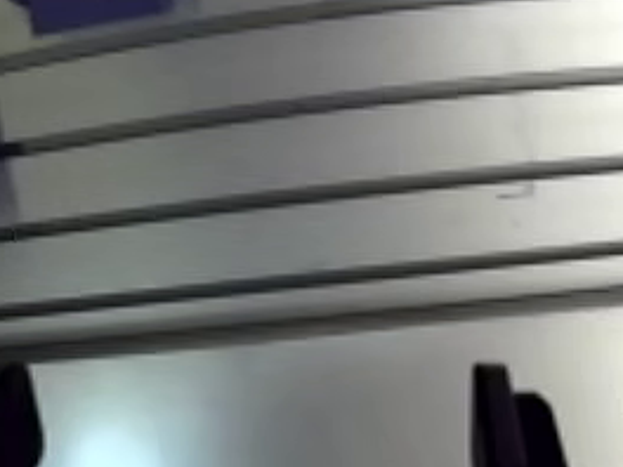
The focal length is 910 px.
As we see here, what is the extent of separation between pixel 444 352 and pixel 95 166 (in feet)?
0.744

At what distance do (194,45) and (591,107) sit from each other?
217 mm

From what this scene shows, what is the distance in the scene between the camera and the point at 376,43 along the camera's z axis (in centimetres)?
47.1

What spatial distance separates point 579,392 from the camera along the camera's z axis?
20.14 inches

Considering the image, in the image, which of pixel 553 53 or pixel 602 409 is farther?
pixel 602 409

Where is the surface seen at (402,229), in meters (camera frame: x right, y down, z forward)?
(0.051, -0.002, 0.504)

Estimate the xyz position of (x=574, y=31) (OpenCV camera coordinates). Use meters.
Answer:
(0.138, -0.108, 0.458)

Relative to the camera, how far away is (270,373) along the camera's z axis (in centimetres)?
52.7

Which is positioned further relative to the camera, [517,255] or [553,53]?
[517,255]

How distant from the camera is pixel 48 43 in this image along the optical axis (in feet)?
1.599

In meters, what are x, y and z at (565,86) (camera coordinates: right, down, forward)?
(0.136, -0.081, 0.472)

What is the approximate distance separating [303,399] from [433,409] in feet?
0.252

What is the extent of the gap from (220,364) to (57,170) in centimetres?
14.8

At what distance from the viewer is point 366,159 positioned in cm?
49.3

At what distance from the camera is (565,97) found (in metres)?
0.471

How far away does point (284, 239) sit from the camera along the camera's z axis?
1.679 feet

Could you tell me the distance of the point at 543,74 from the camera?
47.2 cm

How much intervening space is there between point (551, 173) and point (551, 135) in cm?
2.3

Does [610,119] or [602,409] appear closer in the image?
[610,119]

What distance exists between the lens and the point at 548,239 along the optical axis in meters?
0.496

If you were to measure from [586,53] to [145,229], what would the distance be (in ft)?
0.871
